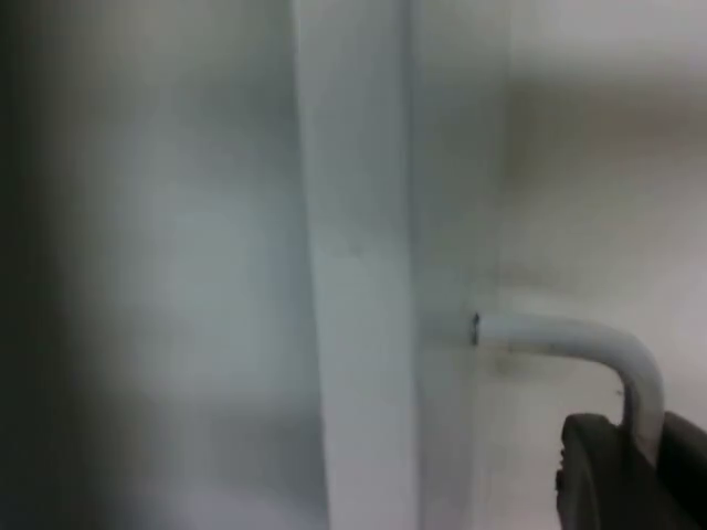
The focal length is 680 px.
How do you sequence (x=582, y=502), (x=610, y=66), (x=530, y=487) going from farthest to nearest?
(x=530, y=487) → (x=610, y=66) → (x=582, y=502)

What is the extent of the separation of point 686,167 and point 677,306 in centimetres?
2.7

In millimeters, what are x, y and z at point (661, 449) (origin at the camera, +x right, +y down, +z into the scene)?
(48, 27, 108)

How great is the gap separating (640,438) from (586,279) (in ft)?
0.132

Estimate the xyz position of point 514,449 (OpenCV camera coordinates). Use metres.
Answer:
(0.037, 0.040, 0.159)

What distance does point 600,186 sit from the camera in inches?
5.17

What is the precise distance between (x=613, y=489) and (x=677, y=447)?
0.072 feet

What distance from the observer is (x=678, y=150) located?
0.124 meters

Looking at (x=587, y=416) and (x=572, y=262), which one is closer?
(x=587, y=416)

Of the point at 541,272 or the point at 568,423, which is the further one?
the point at 541,272

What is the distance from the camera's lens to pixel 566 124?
0.131m

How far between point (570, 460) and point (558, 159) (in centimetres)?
5.8

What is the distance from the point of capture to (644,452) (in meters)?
0.108

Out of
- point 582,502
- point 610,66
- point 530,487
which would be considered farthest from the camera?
point 530,487

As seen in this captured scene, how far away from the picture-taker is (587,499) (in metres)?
0.101

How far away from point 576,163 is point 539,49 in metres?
0.023

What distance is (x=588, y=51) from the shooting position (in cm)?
12.5

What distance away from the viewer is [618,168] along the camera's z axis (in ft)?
0.423

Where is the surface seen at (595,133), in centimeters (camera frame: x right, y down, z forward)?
(4.5, -2.7, 12.9)

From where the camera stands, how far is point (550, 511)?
160 millimetres

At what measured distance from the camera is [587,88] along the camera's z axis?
0.127 metres
